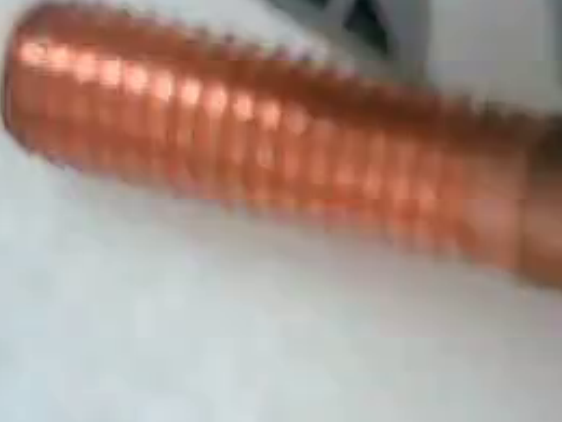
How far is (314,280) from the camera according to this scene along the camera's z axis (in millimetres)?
132

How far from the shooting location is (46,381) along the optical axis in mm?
132

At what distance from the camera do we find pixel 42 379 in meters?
0.132

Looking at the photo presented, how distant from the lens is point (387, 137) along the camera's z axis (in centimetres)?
11.4

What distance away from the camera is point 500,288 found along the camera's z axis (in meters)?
0.134

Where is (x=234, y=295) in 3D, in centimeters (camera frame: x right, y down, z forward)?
(-0.6, 1.1, 13.2)

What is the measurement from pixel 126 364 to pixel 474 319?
0.048 metres

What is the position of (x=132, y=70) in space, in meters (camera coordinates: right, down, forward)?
(-0.017, -0.016, 0.112)

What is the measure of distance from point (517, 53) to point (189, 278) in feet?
0.166

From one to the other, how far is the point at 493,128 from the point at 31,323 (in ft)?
0.211

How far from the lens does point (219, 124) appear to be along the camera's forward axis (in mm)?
113

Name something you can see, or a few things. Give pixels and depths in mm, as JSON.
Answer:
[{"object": "bolt", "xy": [394, 161], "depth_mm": 115}]

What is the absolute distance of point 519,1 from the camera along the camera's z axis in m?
0.126

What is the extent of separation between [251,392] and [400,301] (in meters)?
0.024

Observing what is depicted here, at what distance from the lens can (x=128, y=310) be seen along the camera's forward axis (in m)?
0.131
